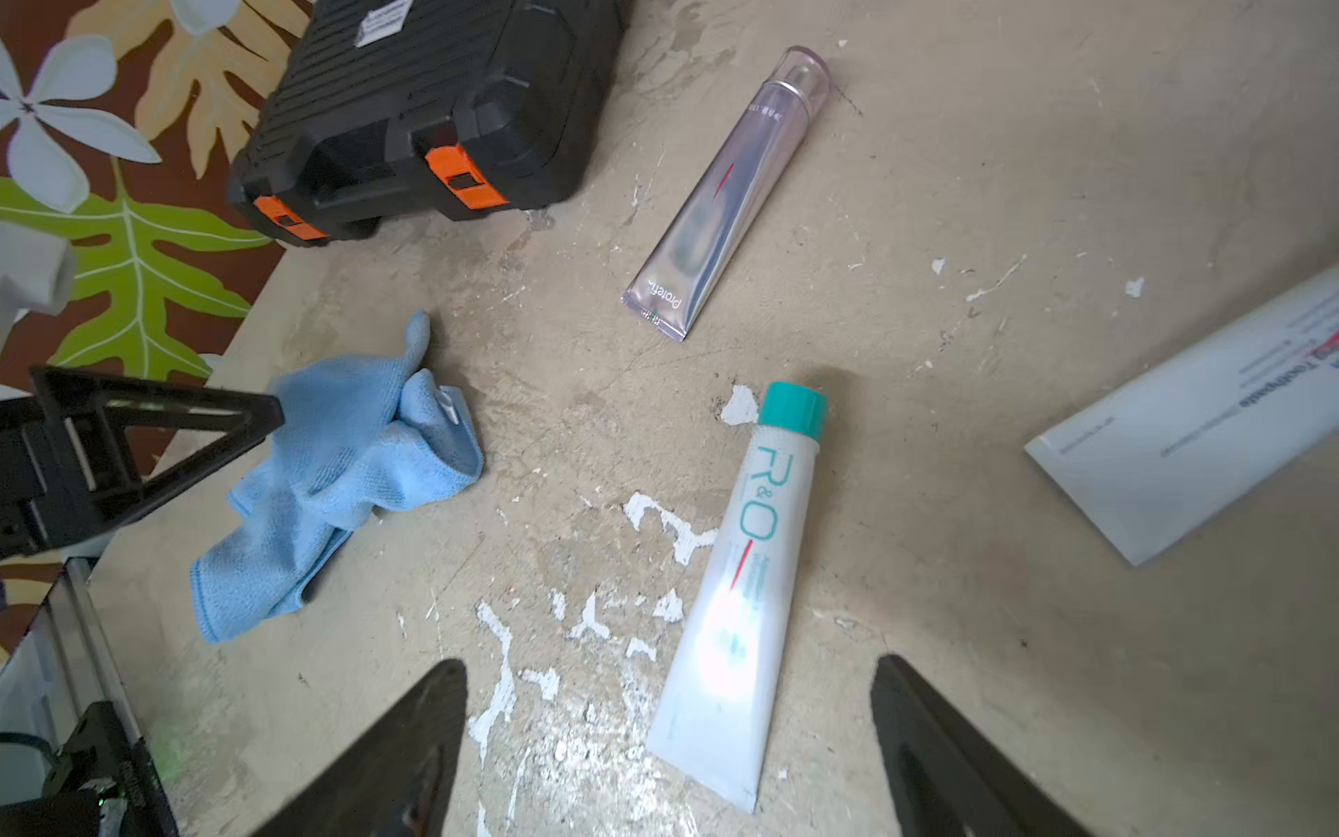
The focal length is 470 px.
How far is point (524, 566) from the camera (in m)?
0.265
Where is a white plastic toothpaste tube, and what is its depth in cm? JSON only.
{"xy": [713, 713], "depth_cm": 19.4}
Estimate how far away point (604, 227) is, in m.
0.324
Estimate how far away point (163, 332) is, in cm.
49.6
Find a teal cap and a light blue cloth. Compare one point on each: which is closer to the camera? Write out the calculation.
Teal cap: at (792, 405), depth: about 20.1 cm
Light blue cloth: at (374, 440), depth: about 29.1 cm
Depths: 20.1 < 29.1
Answer: teal cap
